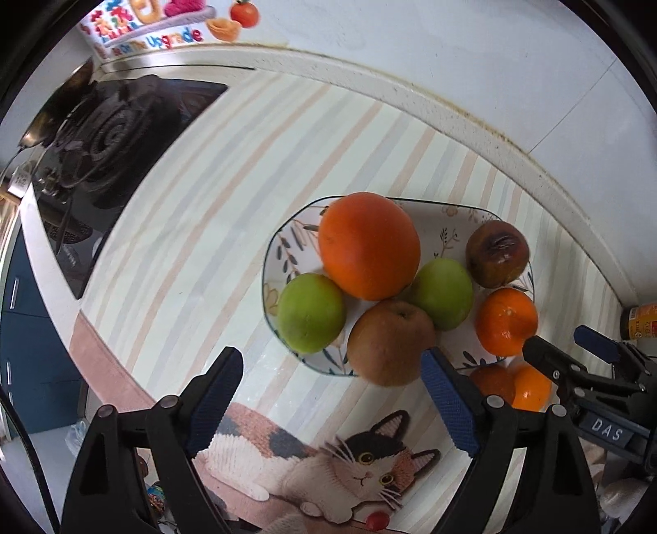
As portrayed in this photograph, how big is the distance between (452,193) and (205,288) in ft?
0.958

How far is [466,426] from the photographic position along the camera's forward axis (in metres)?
0.067

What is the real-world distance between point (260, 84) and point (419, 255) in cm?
34.7

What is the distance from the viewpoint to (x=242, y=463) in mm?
202

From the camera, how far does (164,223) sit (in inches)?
9.79

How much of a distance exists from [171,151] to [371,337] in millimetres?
346

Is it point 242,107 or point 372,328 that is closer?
point 372,328

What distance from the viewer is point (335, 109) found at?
0.278 metres

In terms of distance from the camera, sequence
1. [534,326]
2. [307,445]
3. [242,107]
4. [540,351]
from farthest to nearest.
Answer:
[242,107] > [307,445] > [534,326] > [540,351]

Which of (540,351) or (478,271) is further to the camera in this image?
(478,271)

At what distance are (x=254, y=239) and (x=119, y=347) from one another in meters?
0.223

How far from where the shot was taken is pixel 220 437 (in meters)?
0.208

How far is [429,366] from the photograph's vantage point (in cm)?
10.7

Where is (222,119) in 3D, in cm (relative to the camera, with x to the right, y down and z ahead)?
(-15.1, -22.3, 27.6)

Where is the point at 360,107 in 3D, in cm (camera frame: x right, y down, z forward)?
(4.0, -23.1, 28.0)

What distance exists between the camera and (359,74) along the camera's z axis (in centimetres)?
25.1

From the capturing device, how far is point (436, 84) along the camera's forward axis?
21.8 cm

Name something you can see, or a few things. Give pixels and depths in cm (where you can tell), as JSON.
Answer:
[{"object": "dark red pomegranate", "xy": [498, 254], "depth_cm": 18.0}, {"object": "smaller orange", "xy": [506, 321], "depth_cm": 17.5}, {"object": "brown pear", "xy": [390, 343], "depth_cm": 15.6}, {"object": "floral plate", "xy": [288, 242], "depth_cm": 22.2}, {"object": "black gas stove", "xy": [111, 148]}, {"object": "jar", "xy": [641, 323]}]
